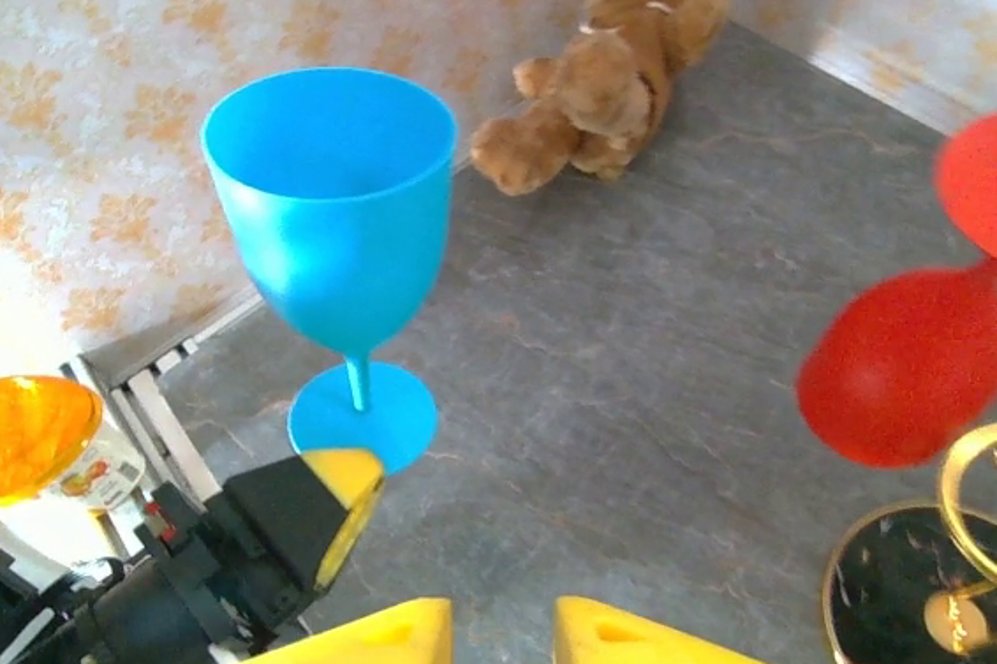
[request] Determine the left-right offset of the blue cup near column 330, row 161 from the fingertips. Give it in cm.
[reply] left: 6.9
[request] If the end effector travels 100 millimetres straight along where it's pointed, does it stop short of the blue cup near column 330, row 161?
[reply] yep
